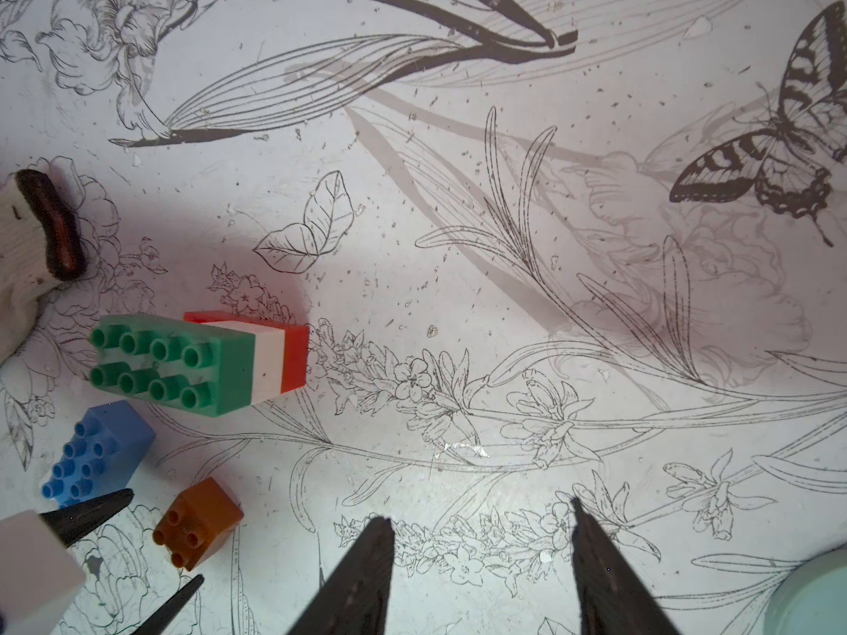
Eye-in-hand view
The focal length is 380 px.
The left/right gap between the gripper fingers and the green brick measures 5 inches to the left.
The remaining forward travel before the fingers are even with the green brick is 3 inches.
